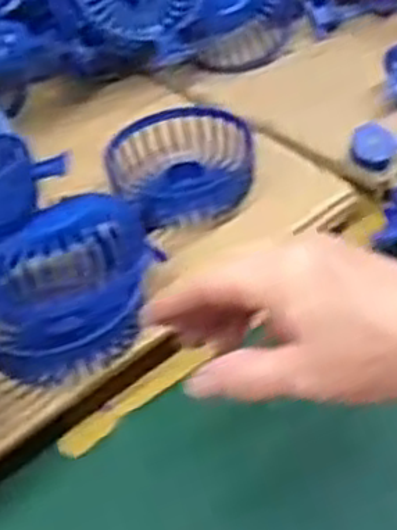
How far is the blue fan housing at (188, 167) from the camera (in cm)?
55.1
